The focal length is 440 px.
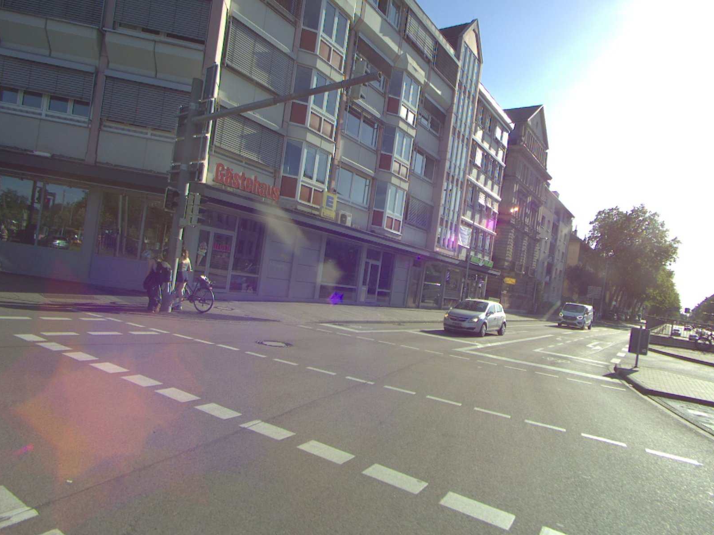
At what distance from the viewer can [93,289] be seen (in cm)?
1431

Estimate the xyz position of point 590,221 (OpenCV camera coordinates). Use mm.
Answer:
(41340, -7765, 76292)

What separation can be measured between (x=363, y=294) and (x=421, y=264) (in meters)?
6.62

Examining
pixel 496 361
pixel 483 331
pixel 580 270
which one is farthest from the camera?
pixel 580 270

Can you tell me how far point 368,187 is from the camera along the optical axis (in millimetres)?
23960

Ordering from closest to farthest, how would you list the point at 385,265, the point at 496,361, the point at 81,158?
1. the point at 496,361
2. the point at 81,158
3. the point at 385,265

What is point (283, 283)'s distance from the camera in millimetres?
19303

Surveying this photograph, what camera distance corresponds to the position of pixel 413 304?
28522 mm

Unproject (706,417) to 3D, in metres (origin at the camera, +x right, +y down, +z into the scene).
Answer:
(6.09, 2.51, 7.32)

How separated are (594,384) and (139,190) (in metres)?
14.1

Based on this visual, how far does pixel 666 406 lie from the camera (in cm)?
790

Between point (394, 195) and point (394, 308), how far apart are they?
6.74 metres

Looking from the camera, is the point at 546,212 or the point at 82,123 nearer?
the point at 82,123

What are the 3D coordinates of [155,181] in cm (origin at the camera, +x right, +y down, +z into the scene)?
(-640, -261, 1441)

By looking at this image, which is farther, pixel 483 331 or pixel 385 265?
pixel 385 265

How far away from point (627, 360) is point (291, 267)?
13.7 metres

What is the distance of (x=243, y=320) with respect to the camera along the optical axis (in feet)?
42.2

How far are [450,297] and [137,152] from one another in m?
23.9

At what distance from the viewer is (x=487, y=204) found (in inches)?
1428

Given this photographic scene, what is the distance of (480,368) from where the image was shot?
9808 millimetres

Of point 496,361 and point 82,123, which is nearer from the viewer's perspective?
point 496,361

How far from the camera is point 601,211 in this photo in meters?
74.0

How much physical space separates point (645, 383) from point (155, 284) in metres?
12.2
